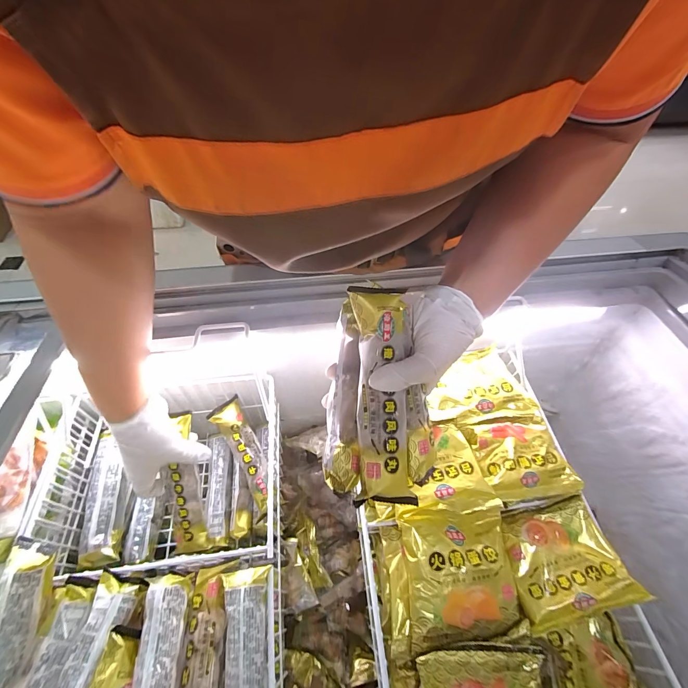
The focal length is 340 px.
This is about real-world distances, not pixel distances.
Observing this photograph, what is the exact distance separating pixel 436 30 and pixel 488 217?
194 mm

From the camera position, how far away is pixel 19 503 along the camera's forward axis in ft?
1.255

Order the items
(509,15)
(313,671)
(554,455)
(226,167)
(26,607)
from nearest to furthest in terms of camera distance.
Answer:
(509,15)
(226,167)
(26,607)
(554,455)
(313,671)

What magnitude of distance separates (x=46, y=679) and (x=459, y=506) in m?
0.420

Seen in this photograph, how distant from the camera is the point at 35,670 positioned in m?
0.302

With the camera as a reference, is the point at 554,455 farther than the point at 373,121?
Yes

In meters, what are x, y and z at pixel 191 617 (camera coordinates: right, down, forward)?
(-0.154, 0.276, 0.341)

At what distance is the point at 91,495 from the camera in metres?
0.453

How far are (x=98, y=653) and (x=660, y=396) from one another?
0.731 m

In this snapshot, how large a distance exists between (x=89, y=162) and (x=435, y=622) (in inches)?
18.43

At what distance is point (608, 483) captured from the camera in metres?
0.594

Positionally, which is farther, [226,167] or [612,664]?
[612,664]

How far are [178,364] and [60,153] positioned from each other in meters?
0.302

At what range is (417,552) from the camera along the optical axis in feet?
1.147

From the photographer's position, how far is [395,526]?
1.275ft

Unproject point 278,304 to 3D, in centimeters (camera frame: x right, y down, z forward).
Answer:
(-8.8, -5.2, 45.1)

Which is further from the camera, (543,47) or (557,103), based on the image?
(557,103)

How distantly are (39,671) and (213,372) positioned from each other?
1.059ft

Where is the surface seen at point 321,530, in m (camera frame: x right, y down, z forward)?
(-0.041, 0.339, 0.616)

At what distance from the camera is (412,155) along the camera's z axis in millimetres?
194

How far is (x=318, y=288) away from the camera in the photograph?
1.466ft

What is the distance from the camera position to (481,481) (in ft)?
1.295

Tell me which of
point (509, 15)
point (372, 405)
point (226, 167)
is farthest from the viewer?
point (372, 405)
